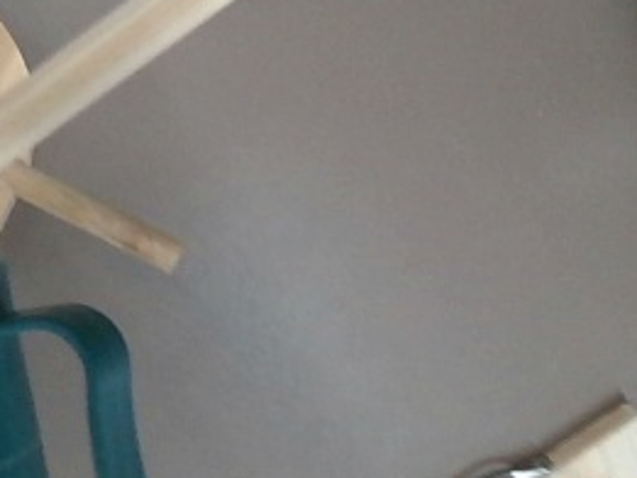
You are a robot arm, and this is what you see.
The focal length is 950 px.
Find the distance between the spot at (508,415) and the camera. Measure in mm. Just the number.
555

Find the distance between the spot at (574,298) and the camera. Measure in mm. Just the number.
543

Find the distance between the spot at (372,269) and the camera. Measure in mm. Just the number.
489

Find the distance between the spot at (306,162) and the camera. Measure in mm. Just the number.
457

